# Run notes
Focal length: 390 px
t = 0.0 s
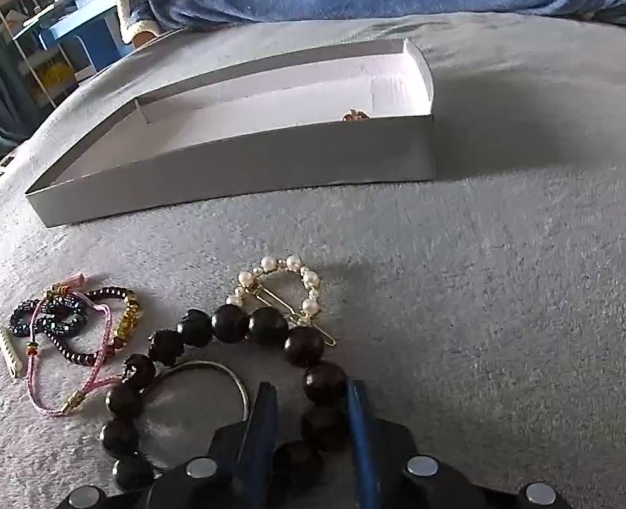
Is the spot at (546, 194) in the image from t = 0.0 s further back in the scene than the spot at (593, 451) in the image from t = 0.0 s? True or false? True
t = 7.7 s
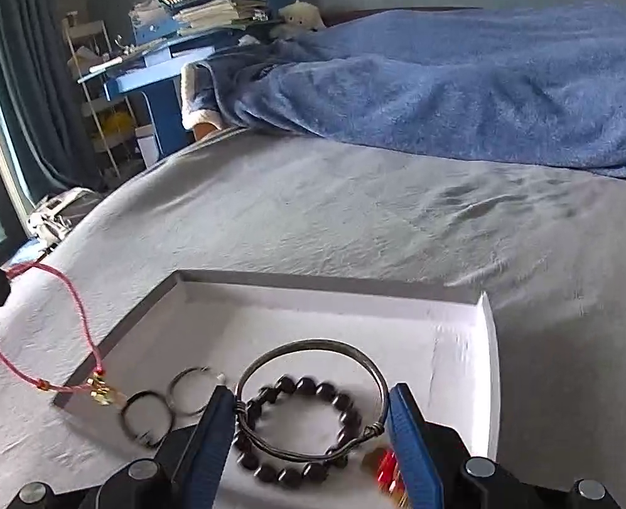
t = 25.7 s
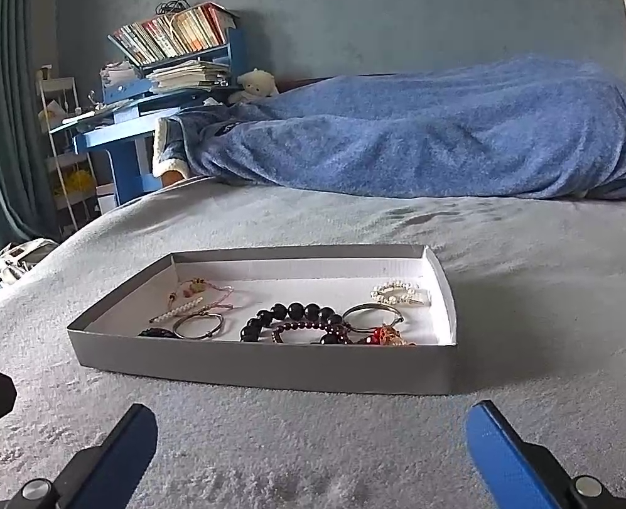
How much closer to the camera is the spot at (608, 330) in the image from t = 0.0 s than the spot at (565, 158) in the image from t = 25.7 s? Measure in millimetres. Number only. 598
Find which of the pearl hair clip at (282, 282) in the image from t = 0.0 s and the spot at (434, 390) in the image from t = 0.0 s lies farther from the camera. pearl hair clip at (282, 282) in the image from t = 0.0 s
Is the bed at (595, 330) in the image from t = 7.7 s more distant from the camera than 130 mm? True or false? True
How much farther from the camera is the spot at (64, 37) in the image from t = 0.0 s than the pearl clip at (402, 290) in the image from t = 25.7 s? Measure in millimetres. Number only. 889
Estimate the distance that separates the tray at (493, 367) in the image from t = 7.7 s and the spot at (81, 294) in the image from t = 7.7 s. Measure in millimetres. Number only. 456
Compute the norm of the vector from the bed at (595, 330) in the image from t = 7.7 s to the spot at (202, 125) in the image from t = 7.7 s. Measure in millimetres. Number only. 956
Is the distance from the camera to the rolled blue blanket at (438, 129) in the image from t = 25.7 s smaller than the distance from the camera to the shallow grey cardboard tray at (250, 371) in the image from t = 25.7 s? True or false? False
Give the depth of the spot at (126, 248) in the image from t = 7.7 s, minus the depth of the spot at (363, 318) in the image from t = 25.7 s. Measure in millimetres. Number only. 194
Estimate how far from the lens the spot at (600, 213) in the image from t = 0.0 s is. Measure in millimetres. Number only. 151
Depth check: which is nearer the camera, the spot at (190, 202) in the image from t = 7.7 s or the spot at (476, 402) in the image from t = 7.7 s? spot at (476, 402) in the image from t = 7.7 s
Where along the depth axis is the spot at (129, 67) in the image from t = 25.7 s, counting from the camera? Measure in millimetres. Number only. 1593
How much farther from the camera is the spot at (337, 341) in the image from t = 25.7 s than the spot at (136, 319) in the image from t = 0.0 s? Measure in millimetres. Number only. 105
